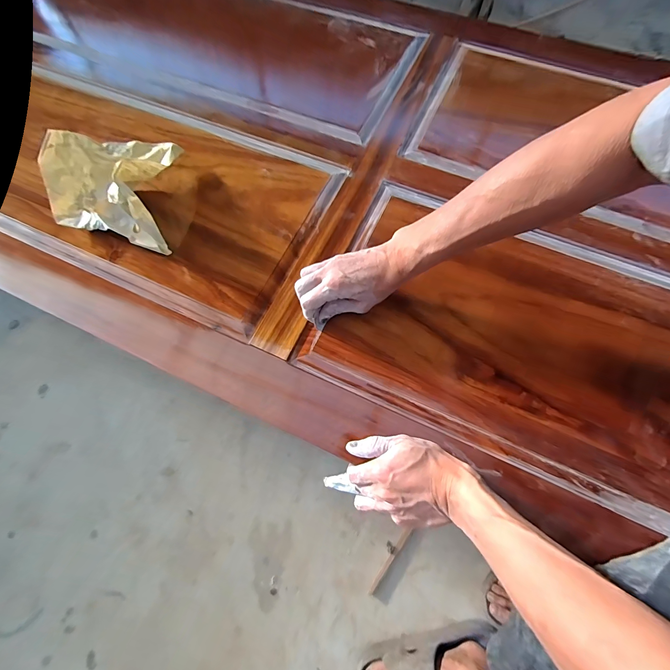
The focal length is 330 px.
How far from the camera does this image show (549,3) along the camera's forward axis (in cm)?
120.2

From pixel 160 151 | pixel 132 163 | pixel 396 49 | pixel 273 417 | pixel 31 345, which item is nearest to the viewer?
pixel 273 417

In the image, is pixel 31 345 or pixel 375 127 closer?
pixel 375 127

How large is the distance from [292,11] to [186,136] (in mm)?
409

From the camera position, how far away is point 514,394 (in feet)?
1.383

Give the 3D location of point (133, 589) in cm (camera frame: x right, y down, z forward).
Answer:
(-41.1, 51.9, 68.5)

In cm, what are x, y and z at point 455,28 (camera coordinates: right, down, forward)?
(24.7, -62.7, 68.5)

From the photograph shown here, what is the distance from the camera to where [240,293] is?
0.479 m

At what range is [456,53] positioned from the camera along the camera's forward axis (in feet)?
2.143

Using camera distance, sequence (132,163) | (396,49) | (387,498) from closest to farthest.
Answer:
(387,498)
(132,163)
(396,49)

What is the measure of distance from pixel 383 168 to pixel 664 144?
1.257ft

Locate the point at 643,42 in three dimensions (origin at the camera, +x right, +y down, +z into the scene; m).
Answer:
(1.046, -0.994, 1.138)

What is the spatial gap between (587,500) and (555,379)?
0.458 feet

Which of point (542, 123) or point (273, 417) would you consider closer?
point (273, 417)

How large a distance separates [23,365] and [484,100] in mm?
1220

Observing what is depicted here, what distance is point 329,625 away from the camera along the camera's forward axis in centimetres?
67.0

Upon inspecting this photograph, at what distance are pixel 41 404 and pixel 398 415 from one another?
0.914m

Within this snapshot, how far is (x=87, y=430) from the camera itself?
0.824m

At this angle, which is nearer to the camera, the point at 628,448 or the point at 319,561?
the point at 628,448

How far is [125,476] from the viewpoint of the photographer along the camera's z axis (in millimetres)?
786

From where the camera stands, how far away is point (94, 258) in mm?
509

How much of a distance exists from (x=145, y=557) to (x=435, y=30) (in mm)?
1231

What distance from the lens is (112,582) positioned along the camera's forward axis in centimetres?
69.3
